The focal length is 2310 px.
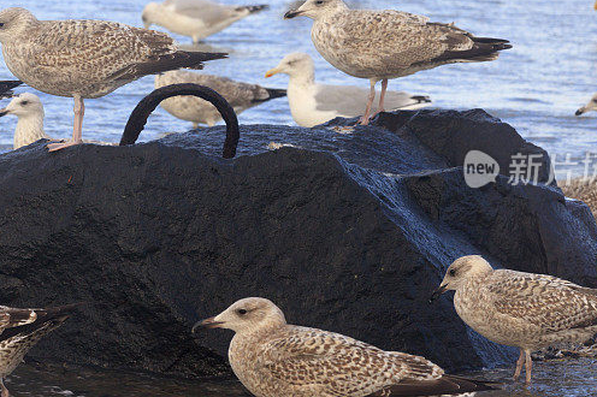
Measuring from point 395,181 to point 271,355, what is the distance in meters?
2.59

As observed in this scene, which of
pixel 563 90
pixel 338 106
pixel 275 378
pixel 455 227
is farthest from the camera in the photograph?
pixel 563 90

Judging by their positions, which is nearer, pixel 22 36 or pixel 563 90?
pixel 22 36

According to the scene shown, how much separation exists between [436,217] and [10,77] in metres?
12.0

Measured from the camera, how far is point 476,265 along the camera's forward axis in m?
10.7

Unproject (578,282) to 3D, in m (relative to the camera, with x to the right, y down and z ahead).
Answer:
(1.53, 0.46, 12.64)

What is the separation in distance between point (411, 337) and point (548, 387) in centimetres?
70

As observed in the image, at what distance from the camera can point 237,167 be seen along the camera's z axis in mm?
10168

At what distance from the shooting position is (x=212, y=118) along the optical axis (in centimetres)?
2175

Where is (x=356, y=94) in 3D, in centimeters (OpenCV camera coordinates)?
(52, -92, 2044)

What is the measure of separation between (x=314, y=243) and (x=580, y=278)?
2.89 metres

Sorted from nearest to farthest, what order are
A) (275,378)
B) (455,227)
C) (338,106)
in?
(275,378)
(455,227)
(338,106)

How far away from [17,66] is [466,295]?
2.93 meters

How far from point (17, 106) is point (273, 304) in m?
7.71

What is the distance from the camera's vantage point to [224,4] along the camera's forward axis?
30.9 meters

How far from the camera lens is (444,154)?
43.9 feet

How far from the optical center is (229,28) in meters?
31.1

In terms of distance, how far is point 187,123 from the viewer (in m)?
23.4

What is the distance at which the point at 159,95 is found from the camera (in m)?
9.62

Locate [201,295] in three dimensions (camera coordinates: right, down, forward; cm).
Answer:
(-43, 43, 1012)

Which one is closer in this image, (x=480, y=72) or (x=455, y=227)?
(x=455, y=227)

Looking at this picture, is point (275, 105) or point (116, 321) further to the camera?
point (275, 105)

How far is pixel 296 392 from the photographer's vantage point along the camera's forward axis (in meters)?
8.80
